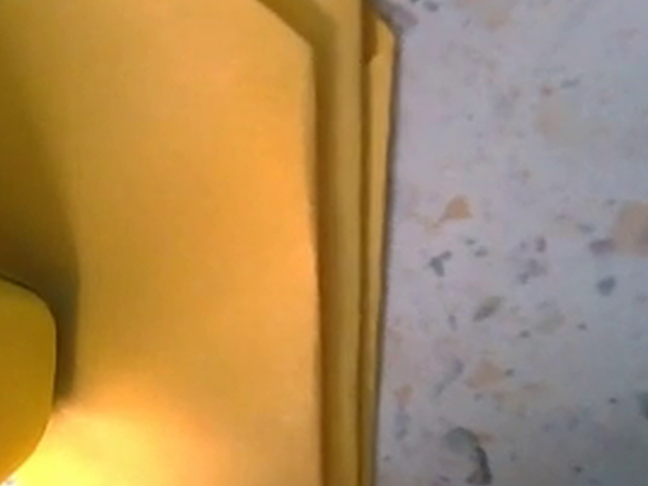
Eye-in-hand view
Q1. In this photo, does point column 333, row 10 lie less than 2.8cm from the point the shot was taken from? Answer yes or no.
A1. no

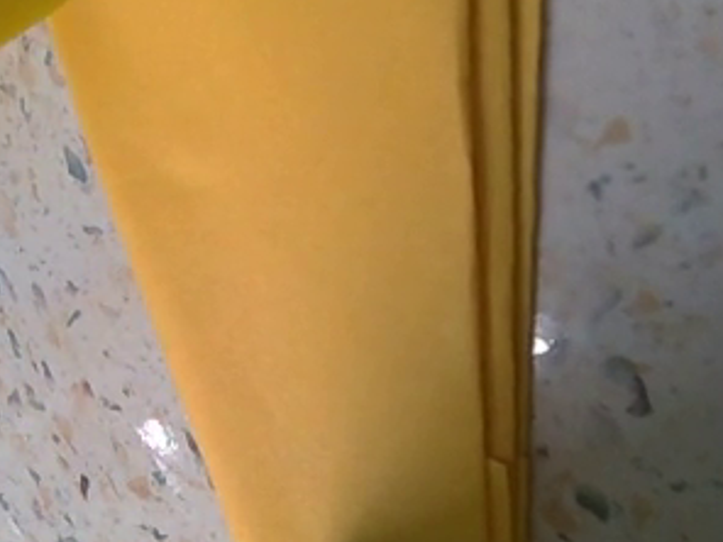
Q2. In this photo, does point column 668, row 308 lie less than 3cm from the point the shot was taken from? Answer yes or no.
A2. no

